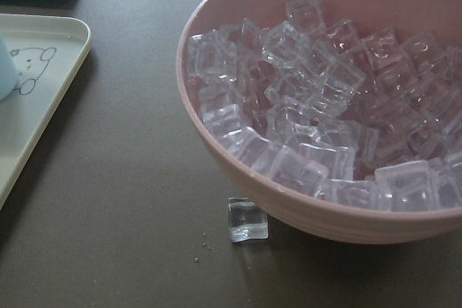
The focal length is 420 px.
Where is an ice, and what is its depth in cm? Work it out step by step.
Location: (246, 218)
Edge pixels: (229, 220), (266, 217)
Apparent span = sqrt((266 - 229)^2 + (220 - 217)^2) = 37 px
Actual span: about 2.5 cm
Distance from the camera = focal length * actual span / apparent span = 420 * 2.5 / 37 = 28.4 cm
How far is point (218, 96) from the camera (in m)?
0.23
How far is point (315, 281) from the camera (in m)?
0.25
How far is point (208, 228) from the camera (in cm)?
27.0
